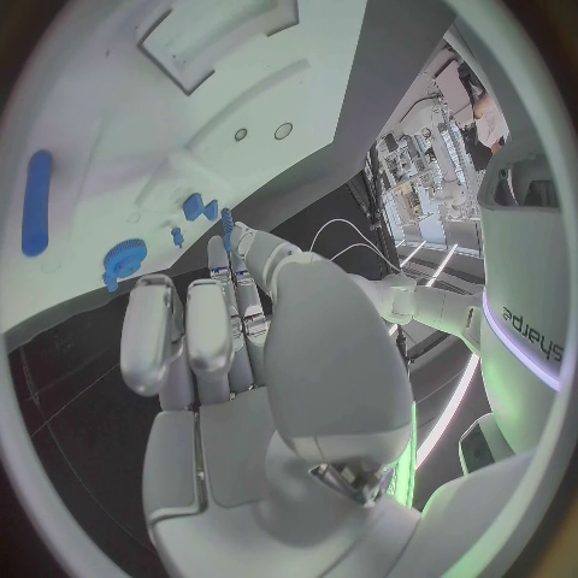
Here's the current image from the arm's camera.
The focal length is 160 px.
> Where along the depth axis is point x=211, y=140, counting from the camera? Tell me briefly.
The depth of point x=211, y=140 is 10.8 cm.
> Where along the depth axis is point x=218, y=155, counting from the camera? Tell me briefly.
The depth of point x=218, y=155 is 13.0 cm.
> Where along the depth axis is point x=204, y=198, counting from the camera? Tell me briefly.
The depth of point x=204, y=198 is 17.8 cm.
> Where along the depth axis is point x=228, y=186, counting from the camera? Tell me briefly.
The depth of point x=228, y=186 is 19.1 cm.
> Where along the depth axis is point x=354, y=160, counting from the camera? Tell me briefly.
The depth of point x=354, y=160 is 36.9 cm.
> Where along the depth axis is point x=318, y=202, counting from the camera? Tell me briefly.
The depth of point x=318, y=202 is 62.7 cm.
